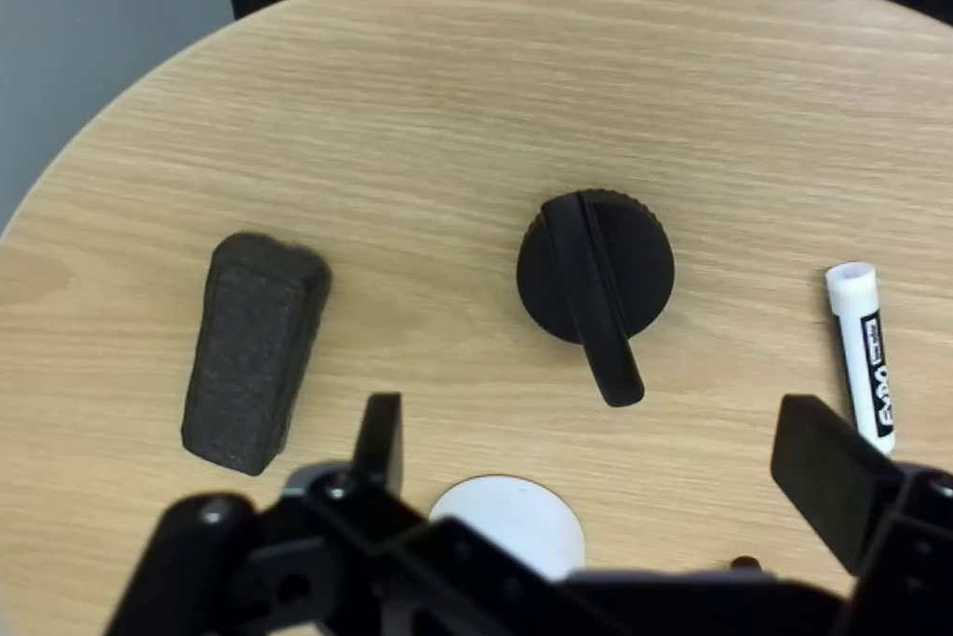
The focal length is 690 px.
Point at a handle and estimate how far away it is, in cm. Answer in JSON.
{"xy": [598, 274], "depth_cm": 26.7}
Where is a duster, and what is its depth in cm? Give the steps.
Position in the image: (248, 364)
Edge pixels: (197, 337), (305, 369)
Apparent size = √((305 − 197)² + (369 − 337)²) = 113 px
True size ≈ 5.4 cm
Depth = focal length × true size / apparent size = 690 × 5.4 / 113 = 33.0 cm
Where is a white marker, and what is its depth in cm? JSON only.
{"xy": [864, 354], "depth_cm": 30.5}
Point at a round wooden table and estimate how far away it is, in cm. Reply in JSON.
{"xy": [62, 397], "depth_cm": 39.9}
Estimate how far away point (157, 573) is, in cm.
9.4
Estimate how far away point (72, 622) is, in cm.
48.6
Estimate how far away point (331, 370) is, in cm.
36.5
